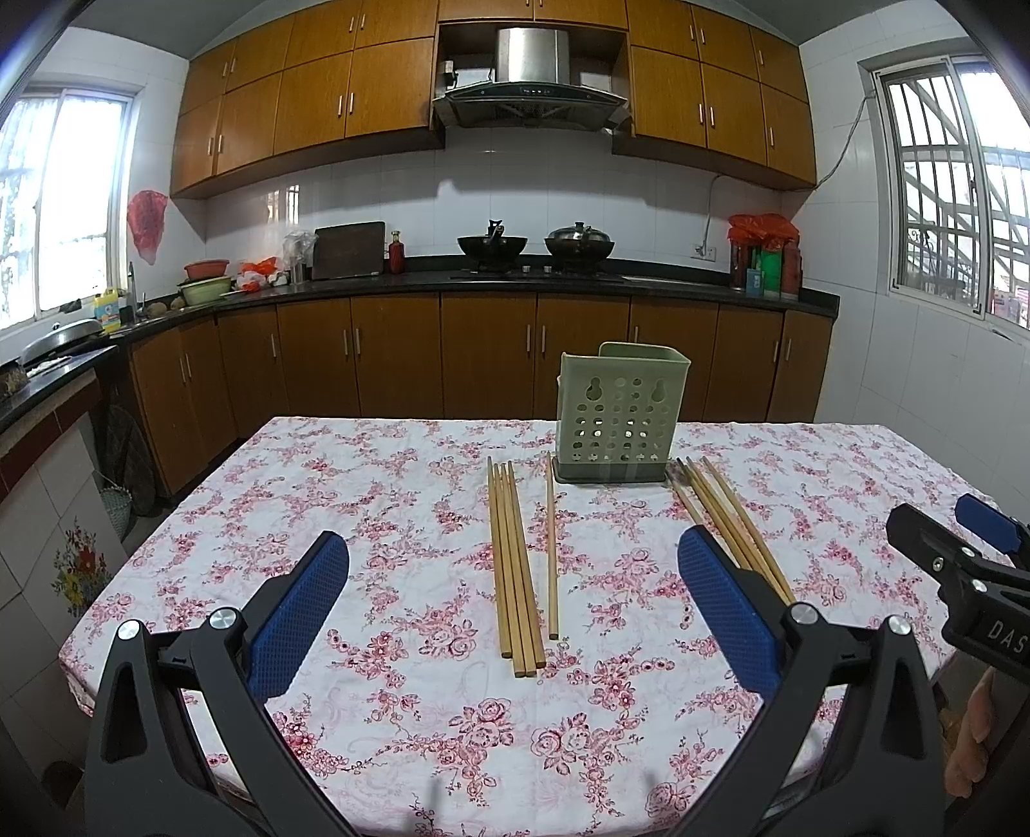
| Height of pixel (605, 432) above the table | 61 mm |
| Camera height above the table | 233 mm |
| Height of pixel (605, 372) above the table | 128 mm |
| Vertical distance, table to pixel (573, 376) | 122 mm |
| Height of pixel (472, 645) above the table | 0 mm |
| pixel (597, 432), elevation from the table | 59 mm |
